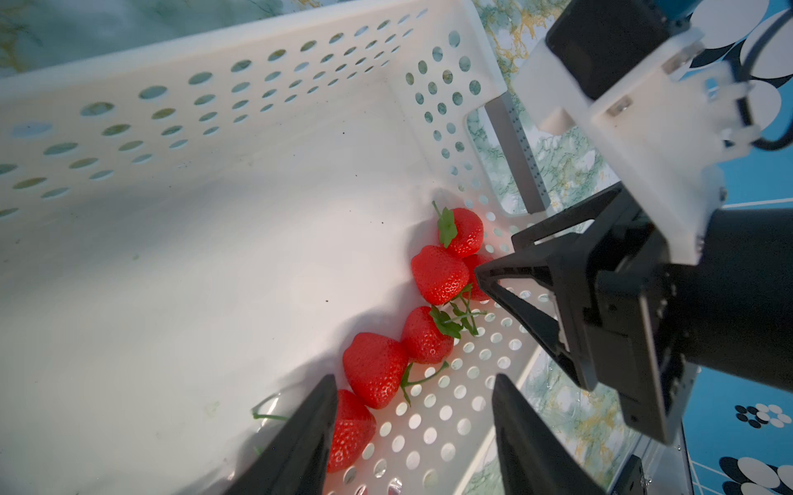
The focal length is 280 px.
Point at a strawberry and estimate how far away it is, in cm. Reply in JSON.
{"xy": [376, 359], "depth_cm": 18.1}
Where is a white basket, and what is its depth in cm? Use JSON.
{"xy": [202, 263], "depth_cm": 15.1}
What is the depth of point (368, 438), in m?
0.170
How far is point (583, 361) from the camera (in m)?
0.117
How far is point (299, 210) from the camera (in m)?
0.180
